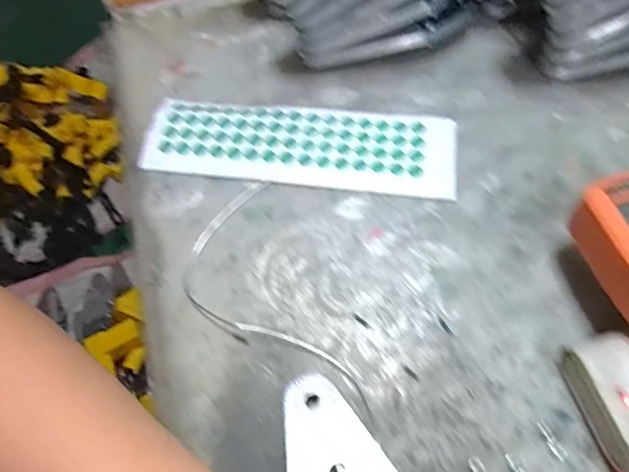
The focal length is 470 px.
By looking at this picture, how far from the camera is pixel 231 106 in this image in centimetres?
36.8

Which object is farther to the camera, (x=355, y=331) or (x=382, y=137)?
(x=382, y=137)

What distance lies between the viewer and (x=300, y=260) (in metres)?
0.30

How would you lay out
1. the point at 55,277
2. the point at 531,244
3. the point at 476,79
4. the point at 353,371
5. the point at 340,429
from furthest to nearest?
the point at 55,277, the point at 476,79, the point at 531,244, the point at 353,371, the point at 340,429

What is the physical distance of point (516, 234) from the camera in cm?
30.4

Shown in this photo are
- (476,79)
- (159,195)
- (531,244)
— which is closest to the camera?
(531,244)

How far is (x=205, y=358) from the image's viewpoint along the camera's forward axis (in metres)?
0.28

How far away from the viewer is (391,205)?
0.32 metres

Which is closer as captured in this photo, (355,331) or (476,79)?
(355,331)

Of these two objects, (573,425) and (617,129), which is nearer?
(573,425)

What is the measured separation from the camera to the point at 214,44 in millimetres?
413

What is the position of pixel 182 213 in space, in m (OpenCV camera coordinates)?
(-0.091, -0.016, 0.327)

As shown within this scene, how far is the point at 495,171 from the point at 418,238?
7.7 cm

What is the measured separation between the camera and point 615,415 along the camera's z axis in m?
0.23

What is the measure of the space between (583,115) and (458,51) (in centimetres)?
10.8

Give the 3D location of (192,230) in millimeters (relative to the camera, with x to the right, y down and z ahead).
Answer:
(-83, -4, 320)

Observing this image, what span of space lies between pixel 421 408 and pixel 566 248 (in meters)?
0.14

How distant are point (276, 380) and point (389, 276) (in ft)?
0.31

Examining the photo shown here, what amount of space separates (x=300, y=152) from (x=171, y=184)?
96 millimetres

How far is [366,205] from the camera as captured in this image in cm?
32.3

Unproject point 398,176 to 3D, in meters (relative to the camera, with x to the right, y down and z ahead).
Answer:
(0.059, -0.042, 0.331)

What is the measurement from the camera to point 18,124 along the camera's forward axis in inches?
45.81

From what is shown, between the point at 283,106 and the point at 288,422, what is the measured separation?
0.754 ft
